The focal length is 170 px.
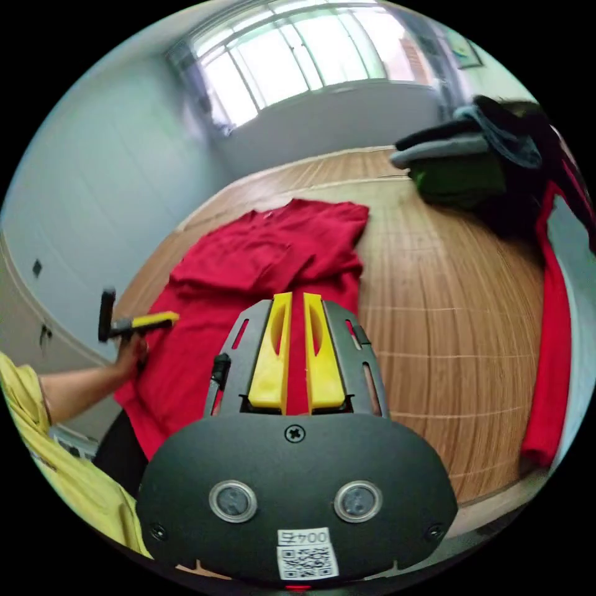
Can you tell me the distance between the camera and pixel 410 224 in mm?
364

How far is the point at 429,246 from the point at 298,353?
351 millimetres

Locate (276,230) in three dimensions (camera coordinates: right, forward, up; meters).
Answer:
(-0.075, 0.510, 0.226)

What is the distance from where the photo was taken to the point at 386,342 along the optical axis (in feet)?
0.77

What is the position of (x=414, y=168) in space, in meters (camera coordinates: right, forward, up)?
(0.372, 0.389, 0.439)

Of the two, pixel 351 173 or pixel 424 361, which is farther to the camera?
pixel 351 173

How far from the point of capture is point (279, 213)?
0.59m

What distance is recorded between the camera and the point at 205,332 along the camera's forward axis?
1.183ft

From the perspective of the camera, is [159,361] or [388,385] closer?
[388,385]

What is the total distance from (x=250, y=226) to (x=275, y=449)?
0.69 meters

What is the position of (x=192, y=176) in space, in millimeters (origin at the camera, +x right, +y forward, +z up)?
(-1464, 1714, 1719)

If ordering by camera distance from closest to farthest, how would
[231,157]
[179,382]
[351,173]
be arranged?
[179,382]
[351,173]
[231,157]

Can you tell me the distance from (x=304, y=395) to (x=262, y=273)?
0.830ft

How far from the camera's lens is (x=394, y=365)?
21.1 centimetres

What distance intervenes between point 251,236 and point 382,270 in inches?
16.82

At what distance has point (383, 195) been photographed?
483 mm

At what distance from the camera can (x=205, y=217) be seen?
1062 mm

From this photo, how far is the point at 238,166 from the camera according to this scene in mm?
2127

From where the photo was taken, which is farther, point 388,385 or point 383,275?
point 383,275

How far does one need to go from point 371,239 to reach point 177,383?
555 millimetres

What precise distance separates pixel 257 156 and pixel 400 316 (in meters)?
2.83

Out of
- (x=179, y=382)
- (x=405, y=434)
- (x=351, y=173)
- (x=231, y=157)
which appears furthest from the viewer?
(x=231, y=157)

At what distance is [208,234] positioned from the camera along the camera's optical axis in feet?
2.32
